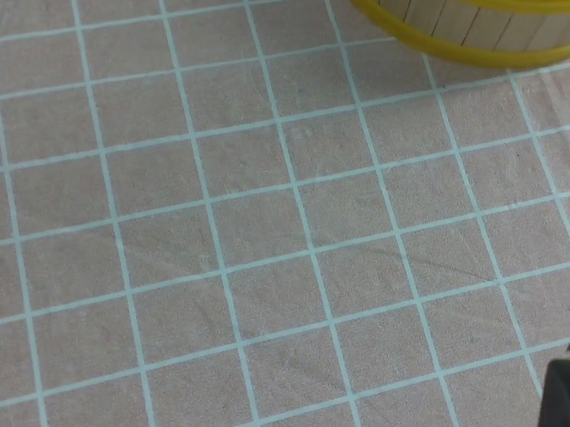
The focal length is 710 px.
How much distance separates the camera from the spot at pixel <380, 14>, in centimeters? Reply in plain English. Along the camera's viewing axis, the spot at pixel <380, 14> is 42.6 centimeters out.
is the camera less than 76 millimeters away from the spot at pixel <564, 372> no
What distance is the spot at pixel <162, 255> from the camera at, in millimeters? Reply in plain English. The spot at pixel <162, 255> has a depth from the camera of 381 millimeters.
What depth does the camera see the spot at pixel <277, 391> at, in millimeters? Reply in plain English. In this image, the depth of the spot at pixel <277, 391> is roughly 359 millimeters.
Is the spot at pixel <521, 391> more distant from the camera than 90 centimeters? no
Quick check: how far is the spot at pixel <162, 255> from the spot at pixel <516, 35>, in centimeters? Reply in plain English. Straight-line distance, the spot at pixel <162, 255> to the spot at pixel <516, 35>: 23.1 centimeters.
